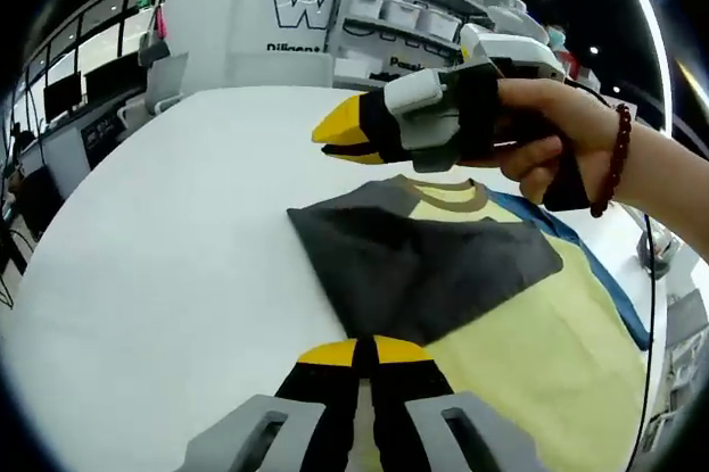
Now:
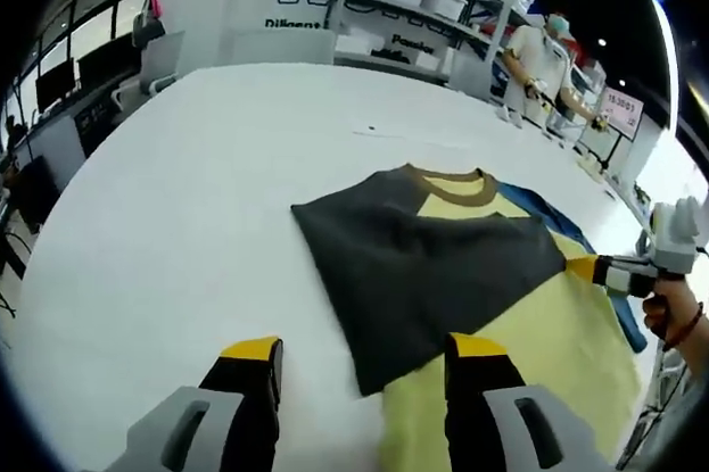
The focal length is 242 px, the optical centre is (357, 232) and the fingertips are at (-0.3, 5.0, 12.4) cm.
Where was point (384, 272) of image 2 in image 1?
[376, 268]
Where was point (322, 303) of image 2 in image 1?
[319, 298]
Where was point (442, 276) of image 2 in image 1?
[434, 273]
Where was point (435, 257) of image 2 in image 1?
[427, 255]
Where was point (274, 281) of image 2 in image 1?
[270, 276]
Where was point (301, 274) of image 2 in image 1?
[296, 272]
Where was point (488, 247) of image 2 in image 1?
[480, 247]
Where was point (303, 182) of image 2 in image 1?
[297, 191]
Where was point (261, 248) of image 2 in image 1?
[257, 247]
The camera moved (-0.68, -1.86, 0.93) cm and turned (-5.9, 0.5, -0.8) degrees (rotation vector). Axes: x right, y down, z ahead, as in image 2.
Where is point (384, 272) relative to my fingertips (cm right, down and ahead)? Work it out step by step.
Same point in image 1: (376, 268)
Lens distortion: small
With the camera's turn undone = (376, 268) rotated by (5.9, -0.5, 0.8) degrees = (373, 243)
Disparity in y = 243 - 272 = -29 px
Pixels from centre = 243 - 232 = 11 px
Depth = (focal length * move down - pixels from centre * move ahead) / disparity = (242 * (-1.86) - 11 * 0.93) / (-29) = (-450.12 - 10.23) / (-29) = -460.35 / (-29) = 15.9 cm
Right of the camera = (x - centre x) * depth / focal length = (384 - 357) * 15.9 / 242 = 1.8 cm
Down from the camera = (y - centre y) * depth / focal length = (272 - 232) * 15.9 / 242 = 2.6 cm
Offset = (right, down, depth) - fingertips = (1.8, 2.6, 15.9) - (-0.3, 5.0, 12.4) = (2.1, -2.4, 3.5) cm
If I closed now, would that point be between the fingertips? no
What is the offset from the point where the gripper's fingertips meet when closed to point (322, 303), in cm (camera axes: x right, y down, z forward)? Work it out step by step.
Same point in image 1: (319, 298)
Lens distortion: small
With the camera's turn undone = (319, 298) rotated by (5.9, -0.5, 0.8) degrees = (317, 271)
Disparity in y = 271 - 303 = -32 px
Pixels from centre = 271 - 232 = 39 px
Depth = (focal length * move down - pixels from centre * move ahead) / disparity = (242 * (-1.86) - 39 * 0.93) / (-32) = (-450.12 - 36.27) / (-32) = -486.39 / (-32) = 15.2 cm
Right of the camera = (x - centre x) * depth / focal length = (322 - 357) * 15.2 / 242 = -2.2 cm
Down from the camera = (y - centre y) * depth / focal length = (303 - 232) * 15.2 / 242 = 4.5 cm
Offset = (right, down, depth) - fingertips = (-2.2, 4.5, 15.2) - (-0.3, 5.0, 12.4) = (-1.9, -0.5, 2.8) cm
If I closed now, would that point be between the fingertips? no
